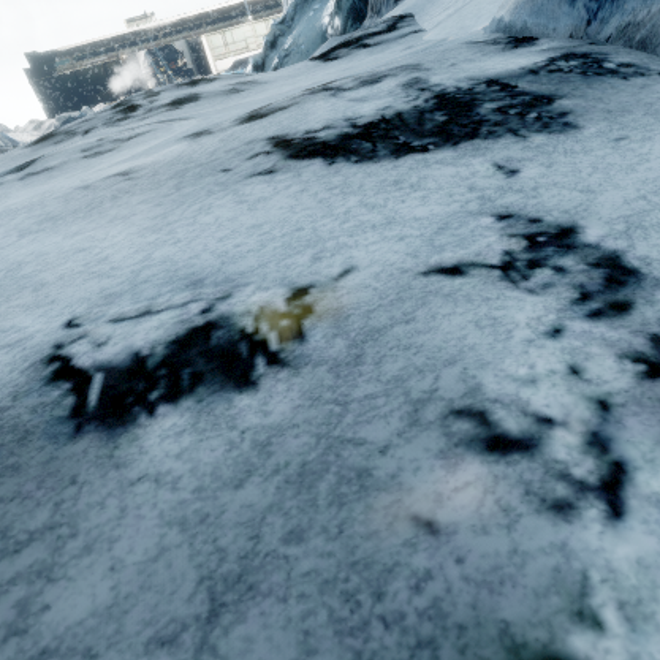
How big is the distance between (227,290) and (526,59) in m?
2.58

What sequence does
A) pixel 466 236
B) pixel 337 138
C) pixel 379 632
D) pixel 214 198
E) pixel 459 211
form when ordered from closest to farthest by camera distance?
1. pixel 379 632
2. pixel 466 236
3. pixel 459 211
4. pixel 214 198
5. pixel 337 138

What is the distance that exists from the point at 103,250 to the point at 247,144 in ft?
3.50

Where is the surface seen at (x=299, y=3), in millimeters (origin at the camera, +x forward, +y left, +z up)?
(15152, 749, 8763)

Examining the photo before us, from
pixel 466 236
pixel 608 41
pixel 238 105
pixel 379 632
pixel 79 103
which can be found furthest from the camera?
pixel 79 103

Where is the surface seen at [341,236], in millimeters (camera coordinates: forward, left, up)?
(1362, -33, 235)

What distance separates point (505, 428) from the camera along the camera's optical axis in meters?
0.69

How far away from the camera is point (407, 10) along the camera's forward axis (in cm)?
874

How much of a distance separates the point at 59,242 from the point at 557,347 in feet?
5.76

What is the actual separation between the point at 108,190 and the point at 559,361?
2384 millimetres

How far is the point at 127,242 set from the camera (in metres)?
1.71

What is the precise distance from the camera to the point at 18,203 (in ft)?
9.89

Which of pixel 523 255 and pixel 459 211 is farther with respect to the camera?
pixel 459 211

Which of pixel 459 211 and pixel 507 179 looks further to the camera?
pixel 507 179

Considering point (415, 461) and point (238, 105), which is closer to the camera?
point (415, 461)

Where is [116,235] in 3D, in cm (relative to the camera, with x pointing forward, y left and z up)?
(183, 72, 31)

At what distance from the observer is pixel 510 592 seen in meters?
0.51

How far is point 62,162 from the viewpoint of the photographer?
421 centimetres

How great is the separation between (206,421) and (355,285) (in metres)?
0.44

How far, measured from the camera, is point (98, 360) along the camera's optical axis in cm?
103

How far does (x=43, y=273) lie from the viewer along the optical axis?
1.64 m

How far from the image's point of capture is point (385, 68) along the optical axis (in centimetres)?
347

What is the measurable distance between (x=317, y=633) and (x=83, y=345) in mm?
805
